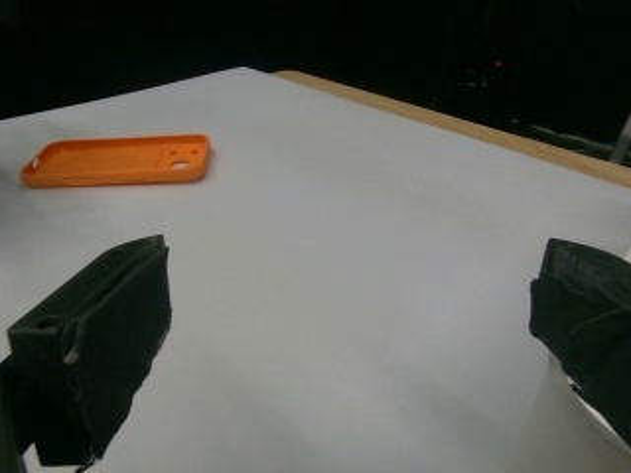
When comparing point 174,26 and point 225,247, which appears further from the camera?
point 174,26

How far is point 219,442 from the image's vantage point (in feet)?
0.593

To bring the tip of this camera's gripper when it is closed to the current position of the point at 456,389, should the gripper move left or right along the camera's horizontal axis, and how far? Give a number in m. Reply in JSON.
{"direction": "right", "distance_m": 0.060}

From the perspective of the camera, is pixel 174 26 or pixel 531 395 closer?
pixel 531 395

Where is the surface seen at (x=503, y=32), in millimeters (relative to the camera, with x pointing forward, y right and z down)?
(1768, 775, -841)

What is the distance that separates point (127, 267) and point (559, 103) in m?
2.171

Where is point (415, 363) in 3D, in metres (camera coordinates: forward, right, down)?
(0.216, 0.050, 0.064)

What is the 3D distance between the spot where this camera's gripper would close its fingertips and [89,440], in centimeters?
6.8

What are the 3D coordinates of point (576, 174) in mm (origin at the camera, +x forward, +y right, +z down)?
(391, 237, -56)

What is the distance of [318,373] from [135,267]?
0.492ft

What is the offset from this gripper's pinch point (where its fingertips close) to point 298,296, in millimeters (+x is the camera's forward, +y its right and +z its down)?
(141, -16, 29)

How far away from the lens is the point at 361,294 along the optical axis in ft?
0.840

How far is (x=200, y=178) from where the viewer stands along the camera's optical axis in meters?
0.368

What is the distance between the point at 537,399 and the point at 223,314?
16.1 centimetres

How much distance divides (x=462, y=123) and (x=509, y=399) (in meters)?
0.417

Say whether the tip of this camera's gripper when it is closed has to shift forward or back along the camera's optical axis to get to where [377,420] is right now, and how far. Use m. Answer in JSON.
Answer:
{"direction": "forward", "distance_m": 0.078}

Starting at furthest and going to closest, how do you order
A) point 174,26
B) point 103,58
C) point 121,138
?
point 174,26, point 103,58, point 121,138

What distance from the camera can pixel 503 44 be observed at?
178.9 cm

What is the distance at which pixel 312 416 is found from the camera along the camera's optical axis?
0.191 m

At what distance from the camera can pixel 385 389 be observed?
0.669 feet

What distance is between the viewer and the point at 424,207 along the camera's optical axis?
0.338 meters

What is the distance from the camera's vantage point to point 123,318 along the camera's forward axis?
0.071 metres

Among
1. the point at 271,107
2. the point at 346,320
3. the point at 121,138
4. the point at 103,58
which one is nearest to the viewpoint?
the point at 346,320

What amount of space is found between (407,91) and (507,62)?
538 mm

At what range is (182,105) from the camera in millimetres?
516

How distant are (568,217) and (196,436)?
302 millimetres

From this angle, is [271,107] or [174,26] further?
[174,26]
